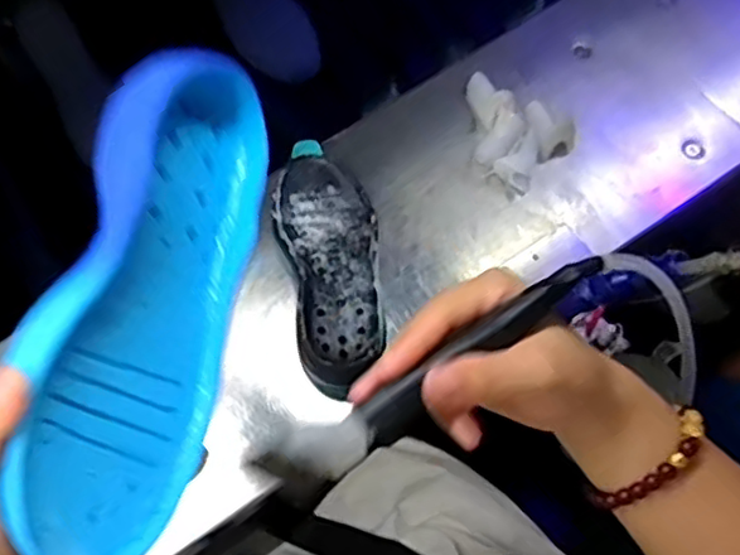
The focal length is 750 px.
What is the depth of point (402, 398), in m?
0.303
